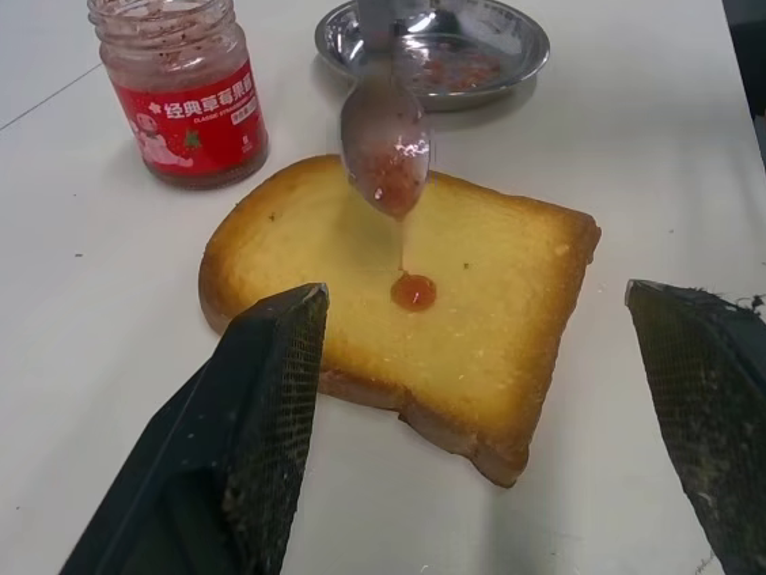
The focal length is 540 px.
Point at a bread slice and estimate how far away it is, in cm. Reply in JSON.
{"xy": [476, 344], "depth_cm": 17.0}
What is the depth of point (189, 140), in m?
0.228
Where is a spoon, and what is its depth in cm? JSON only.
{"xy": [383, 140], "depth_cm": 15.2}
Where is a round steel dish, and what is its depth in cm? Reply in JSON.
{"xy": [431, 48], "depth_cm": 34.5}
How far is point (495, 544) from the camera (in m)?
0.148
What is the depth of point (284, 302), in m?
0.087
